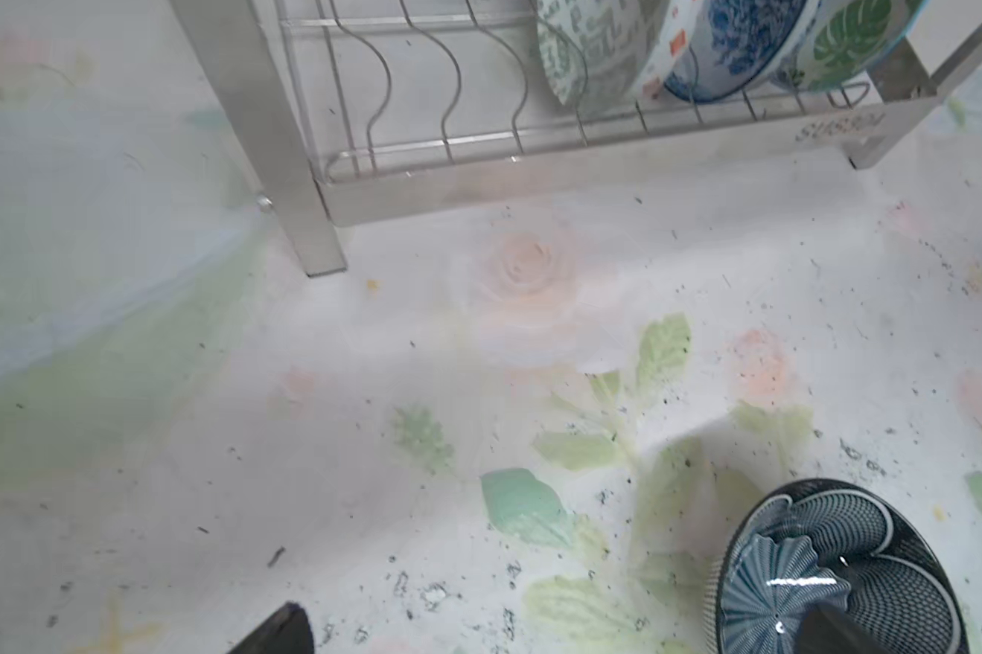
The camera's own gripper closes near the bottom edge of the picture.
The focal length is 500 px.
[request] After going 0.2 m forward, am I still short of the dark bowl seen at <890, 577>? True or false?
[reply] False.
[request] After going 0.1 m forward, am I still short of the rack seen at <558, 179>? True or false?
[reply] True.
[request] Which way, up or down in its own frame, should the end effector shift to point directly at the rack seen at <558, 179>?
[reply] Up.
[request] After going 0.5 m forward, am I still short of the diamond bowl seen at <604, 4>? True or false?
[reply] False.
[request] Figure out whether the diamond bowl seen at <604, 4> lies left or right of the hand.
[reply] Right.
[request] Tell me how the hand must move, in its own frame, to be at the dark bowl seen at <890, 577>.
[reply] Right by 0.156 m / down by 0.105 m / forward by 0.101 m.
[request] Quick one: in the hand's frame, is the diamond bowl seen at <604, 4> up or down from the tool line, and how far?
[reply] Up by 0.127 m.
